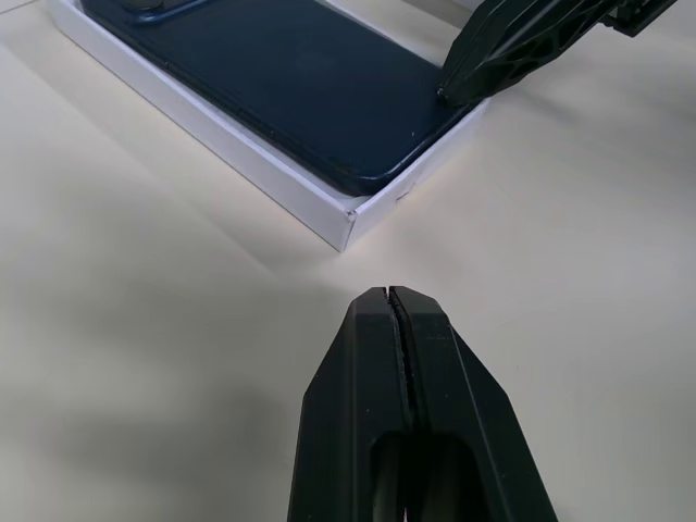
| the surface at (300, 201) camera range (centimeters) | 14.1 |
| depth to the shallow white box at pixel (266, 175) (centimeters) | 14.6 |
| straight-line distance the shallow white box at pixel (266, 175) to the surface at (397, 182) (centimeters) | 4.4 |
